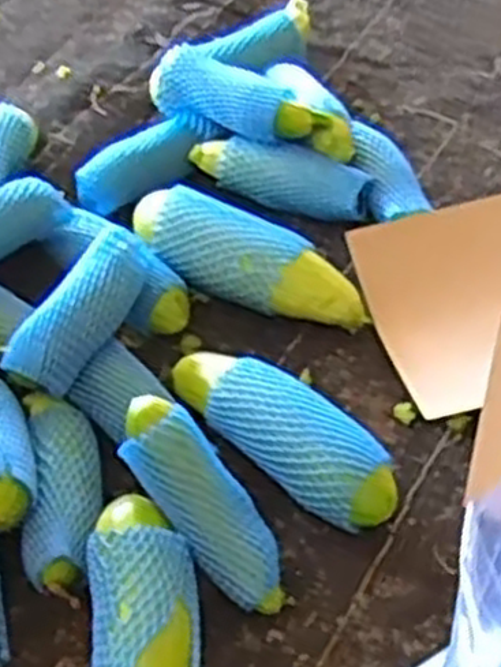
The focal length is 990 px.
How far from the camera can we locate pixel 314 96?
1.122 meters

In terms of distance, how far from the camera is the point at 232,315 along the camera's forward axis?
1014 mm

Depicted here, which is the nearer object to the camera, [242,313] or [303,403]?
[303,403]

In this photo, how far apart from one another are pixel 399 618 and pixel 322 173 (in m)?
0.504

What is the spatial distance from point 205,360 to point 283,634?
263mm

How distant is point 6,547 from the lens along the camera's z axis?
84.4 cm

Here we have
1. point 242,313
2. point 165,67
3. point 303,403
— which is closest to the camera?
point 303,403

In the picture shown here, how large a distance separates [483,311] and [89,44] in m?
0.685

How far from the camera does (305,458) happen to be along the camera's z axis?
0.833 metres

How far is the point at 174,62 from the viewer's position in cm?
118.1

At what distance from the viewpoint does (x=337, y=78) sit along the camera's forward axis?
1284mm

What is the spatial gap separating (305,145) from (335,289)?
19.7 centimetres

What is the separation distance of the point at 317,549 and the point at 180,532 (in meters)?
0.129

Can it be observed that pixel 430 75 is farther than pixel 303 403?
Yes

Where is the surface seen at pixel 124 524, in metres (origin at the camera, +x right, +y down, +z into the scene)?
(-0.102, 0.155, 0.788)

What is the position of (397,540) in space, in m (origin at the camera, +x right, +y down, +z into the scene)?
(0.127, 0.180, 0.843)

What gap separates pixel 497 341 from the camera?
0.937 m

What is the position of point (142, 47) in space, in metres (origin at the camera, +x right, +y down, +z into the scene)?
(-0.141, -0.370, 1.332)

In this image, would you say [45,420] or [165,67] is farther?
[165,67]

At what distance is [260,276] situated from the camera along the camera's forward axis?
3.218ft

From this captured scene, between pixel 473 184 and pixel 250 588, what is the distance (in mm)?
570

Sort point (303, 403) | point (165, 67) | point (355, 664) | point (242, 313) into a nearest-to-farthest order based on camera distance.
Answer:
point (355, 664) → point (303, 403) → point (242, 313) → point (165, 67)

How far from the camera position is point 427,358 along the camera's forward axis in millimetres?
954
